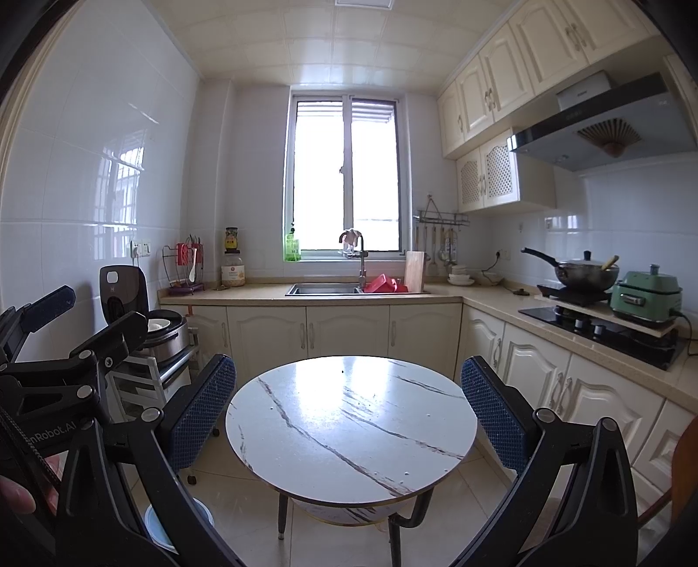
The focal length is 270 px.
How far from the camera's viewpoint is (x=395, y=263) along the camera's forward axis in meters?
1.928

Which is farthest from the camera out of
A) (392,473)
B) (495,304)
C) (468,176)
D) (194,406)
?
(468,176)

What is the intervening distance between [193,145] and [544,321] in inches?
91.30

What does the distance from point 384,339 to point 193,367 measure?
1042 millimetres

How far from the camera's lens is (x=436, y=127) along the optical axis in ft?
6.278

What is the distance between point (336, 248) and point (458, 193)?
3.547 ft

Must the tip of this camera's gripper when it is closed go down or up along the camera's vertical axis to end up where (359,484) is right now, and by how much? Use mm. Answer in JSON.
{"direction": "down", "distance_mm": 281}

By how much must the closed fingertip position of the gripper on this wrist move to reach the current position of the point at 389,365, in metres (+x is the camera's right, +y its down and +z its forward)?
(0.131, 0.213, 0.679)

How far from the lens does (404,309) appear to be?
1.401 metres

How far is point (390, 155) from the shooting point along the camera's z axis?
6.657 feet

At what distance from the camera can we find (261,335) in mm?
1359

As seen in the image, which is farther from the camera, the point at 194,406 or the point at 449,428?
the point at 449,428

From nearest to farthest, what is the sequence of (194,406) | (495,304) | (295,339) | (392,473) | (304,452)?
(194,406) < (392,473) < (304,452) < (495,304) < (295,339)

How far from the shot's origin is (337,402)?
1.952 feet

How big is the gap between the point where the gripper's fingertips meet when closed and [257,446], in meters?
0.431

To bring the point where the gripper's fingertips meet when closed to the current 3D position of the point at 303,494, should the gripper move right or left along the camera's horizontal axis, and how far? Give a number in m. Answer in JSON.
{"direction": "left", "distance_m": 0.066}

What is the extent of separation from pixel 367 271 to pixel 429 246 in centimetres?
52.6

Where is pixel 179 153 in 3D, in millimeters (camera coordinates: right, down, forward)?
(-1125, -884, 1421)

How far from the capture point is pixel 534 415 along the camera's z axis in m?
0.065

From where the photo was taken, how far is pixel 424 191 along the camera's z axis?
1942 millimetres

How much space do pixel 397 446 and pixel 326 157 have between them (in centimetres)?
203.3

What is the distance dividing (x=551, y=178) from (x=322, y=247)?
1699 mm

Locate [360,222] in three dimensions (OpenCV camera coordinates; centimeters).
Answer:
(10.4, -47.9, 204.9)

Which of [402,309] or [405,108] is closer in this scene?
[402,309]

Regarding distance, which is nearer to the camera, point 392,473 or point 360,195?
point 392,473

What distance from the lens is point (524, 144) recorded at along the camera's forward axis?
89.3 cm

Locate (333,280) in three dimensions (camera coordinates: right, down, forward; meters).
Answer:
(-0.092, -0.031, 1.914)
